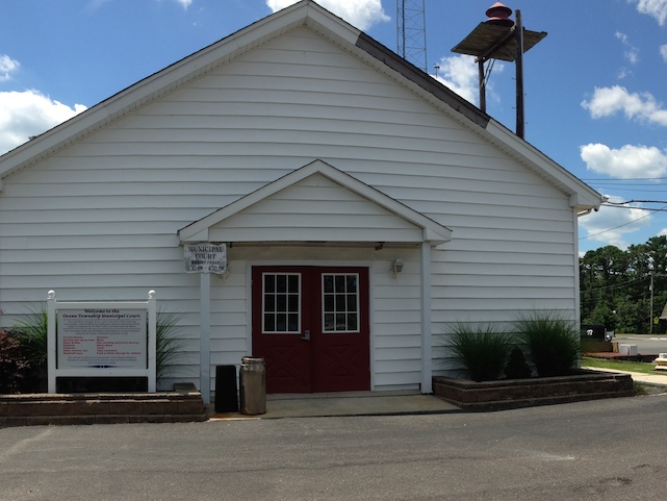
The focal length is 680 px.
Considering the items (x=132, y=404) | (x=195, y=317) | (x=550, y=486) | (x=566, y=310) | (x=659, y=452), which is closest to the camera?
(x=550, y=486)

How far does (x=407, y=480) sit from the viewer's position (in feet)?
20.4

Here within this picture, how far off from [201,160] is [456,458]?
6448 millimetres

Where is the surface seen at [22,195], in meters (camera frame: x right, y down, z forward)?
(-4.90, -0.87, 10.59)

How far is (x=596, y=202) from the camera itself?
13015 millimetres

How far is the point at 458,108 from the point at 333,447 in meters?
7.04

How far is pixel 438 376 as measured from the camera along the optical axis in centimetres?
1161

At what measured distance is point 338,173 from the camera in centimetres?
1058

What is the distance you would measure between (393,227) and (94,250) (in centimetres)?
477

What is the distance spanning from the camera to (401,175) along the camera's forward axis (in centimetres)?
1205

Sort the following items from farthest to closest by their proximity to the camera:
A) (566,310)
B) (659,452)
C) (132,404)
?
(566,310)
(132,404)
(659,452)

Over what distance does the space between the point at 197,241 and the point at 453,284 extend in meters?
4.62

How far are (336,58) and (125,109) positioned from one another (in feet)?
12.2

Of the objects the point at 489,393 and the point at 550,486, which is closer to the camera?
the point at 550,486

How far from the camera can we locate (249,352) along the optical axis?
11.0 metres

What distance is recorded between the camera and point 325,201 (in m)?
10.6

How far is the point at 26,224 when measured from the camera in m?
10.6

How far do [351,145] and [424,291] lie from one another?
2.83 metres

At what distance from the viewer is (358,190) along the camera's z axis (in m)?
10.6

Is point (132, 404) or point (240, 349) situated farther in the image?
point (240, 349)

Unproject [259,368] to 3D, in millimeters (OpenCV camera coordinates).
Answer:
(-1039, 1651, 9567)

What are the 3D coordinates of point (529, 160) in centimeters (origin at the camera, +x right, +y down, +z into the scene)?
(355, -163, 1259)
